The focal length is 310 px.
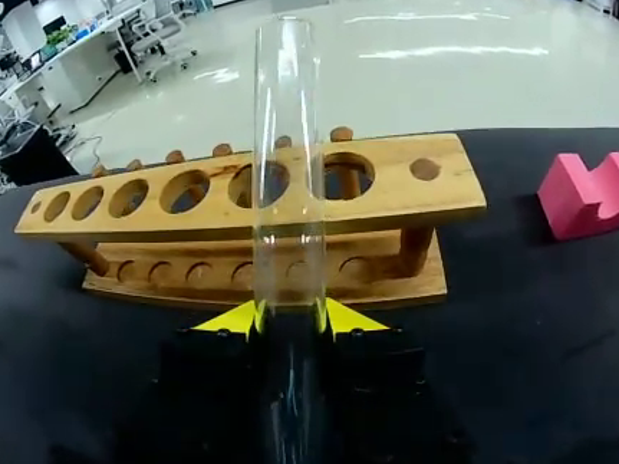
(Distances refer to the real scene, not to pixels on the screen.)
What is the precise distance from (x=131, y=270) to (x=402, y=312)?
6.72 inches

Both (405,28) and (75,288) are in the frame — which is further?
(405,28)

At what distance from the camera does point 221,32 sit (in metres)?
2.838

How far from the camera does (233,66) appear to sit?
219.0 cm

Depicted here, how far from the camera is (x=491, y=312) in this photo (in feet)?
0.451

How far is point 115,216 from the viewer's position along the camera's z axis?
0.113 metres

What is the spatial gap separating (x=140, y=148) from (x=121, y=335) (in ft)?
6.522

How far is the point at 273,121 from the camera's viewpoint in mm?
88

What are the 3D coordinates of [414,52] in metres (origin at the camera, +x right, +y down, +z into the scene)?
(0.806, -1.316, 1.886)

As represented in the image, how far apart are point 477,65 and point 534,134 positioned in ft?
6.939

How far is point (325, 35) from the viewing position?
89.44 inches

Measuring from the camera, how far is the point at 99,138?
1994mm

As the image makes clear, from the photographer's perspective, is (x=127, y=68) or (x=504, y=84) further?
(x=127, y=68)

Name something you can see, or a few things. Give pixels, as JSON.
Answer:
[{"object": "rack", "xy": [134, 210]}]

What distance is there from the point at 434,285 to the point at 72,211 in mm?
185

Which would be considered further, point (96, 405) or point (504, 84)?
point (504, 84)

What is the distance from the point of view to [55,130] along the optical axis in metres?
2.256

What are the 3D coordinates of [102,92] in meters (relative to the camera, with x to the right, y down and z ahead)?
(-2.441, -1.556, 2.677)
